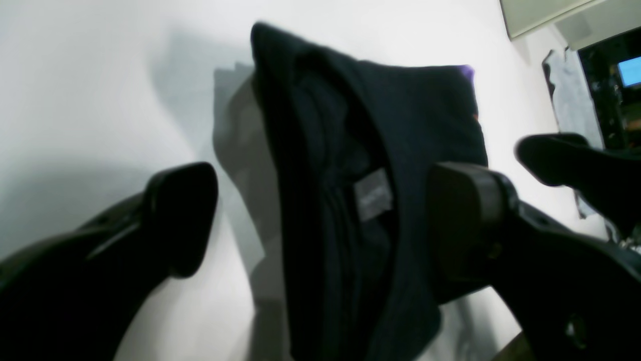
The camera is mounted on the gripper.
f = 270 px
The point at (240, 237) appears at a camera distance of 5.7in.
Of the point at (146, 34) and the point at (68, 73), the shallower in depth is the point at (68, 73).
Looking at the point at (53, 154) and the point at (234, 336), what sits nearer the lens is the point at (53, 154).
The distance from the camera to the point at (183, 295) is 4.8in.
